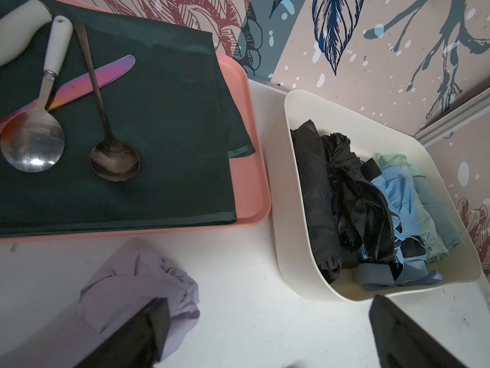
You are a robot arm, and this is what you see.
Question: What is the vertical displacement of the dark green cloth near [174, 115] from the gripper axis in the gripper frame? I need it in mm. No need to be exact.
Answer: 43 mm up

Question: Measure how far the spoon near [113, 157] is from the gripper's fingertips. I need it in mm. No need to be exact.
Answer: ~194 mm

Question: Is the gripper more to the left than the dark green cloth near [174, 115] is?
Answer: No

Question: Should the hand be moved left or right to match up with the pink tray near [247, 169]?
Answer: Left

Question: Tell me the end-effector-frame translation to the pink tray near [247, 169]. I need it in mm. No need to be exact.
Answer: 30 mm left, 23 mm down, 202 mm forward

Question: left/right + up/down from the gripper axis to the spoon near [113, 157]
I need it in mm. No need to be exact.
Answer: 146 mm left, 21 mm up

